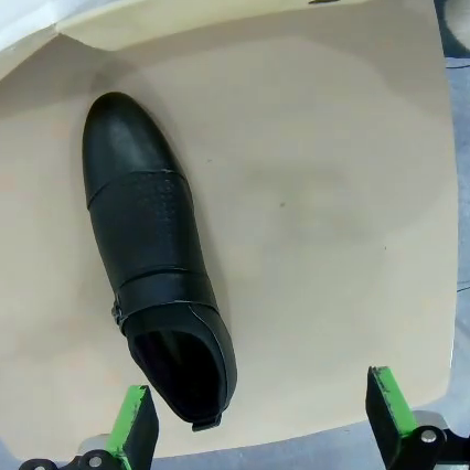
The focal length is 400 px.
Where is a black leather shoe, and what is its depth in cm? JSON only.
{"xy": [138, 194], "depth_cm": 27.6}
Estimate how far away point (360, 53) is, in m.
0.297
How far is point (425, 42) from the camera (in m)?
0.294
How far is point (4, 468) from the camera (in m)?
1.721
